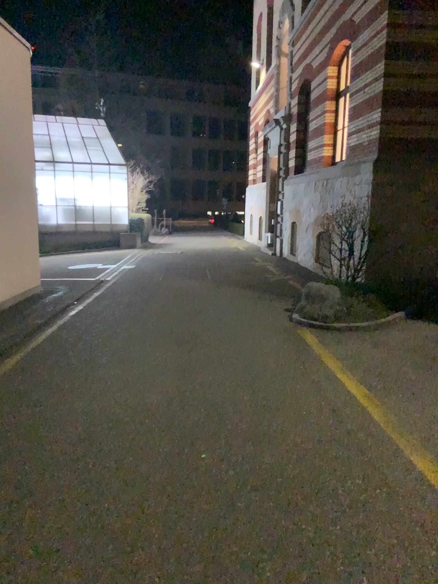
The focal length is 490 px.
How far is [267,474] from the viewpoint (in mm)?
2779

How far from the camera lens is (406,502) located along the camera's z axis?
250 cm

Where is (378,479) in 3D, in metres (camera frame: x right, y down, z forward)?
(0.90, 1.08, 2.71)

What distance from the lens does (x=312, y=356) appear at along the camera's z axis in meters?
4.91

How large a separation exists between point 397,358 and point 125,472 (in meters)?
3.03

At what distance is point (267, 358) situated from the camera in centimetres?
488

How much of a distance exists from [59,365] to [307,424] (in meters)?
2.55

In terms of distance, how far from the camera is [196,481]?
272 centimetres

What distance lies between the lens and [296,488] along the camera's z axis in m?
2.64

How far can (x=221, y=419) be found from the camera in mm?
3508

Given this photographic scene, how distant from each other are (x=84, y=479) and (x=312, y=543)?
1318mm

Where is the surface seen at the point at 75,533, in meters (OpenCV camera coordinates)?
(-0.67, 1.17, 2.29)

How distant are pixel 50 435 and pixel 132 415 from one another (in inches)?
23.2

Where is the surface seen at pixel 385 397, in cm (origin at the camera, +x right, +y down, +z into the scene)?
(133, 89, 387)

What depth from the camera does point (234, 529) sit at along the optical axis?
90.9 inches

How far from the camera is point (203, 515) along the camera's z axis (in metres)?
2.42

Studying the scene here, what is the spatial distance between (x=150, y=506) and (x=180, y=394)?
1.51 meters
